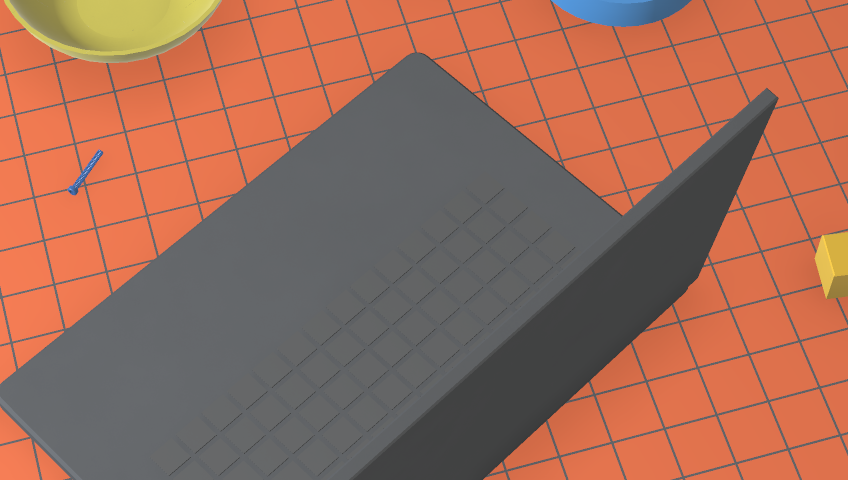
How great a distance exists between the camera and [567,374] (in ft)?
3.77

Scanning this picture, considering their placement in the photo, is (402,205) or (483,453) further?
(402,205)

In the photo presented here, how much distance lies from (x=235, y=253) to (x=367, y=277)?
7.8 centimetres

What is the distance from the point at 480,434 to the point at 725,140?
0.19 metres

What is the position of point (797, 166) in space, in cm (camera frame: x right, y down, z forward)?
(22.4, -4.4, 129.0)

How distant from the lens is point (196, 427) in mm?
1185

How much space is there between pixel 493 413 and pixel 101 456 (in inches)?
9.29

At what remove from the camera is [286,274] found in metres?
1.24

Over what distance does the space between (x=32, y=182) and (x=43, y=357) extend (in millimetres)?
126

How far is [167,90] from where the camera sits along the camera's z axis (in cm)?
131.6

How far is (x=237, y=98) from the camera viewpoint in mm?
1313

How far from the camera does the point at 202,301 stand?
1227 millimetres

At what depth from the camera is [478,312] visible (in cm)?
122.3

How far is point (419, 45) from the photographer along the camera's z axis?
1.33 metres

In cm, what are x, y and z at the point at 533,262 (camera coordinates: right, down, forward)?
(6.3, 1.3, 124.0)

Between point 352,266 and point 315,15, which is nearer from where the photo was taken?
point 352,266

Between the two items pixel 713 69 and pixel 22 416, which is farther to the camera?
pixel 713 69
